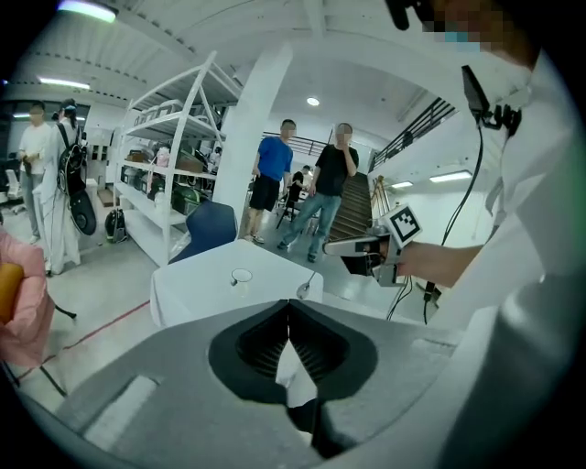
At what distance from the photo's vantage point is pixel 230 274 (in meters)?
0.60

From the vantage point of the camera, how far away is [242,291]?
1.589 ft

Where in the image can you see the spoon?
(302, 291)

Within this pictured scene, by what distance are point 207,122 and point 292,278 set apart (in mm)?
1375

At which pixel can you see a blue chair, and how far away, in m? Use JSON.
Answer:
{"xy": [212, 228], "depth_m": 1.051}

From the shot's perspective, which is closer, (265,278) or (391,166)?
(265,278)

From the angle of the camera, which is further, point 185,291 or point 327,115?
point 327,115

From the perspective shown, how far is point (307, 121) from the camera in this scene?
5.36m

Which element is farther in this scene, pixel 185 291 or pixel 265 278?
pixel 265 278

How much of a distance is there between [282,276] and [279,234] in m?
1.96

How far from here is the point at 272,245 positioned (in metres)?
2.13

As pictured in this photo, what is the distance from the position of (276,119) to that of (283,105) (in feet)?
2.50

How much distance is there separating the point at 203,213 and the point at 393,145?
5.93 metres

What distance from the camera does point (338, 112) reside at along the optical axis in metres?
4.89

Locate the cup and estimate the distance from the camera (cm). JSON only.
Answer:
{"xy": [242, 275], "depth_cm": 49.2}

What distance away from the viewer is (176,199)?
44.38 inches

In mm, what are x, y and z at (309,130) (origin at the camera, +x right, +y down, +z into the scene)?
(868, -4739, 5558)

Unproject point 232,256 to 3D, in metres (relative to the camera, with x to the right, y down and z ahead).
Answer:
(-0.332, 0.135, 0.735)

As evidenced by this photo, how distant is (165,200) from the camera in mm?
804

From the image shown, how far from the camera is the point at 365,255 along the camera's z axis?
0.24 meters
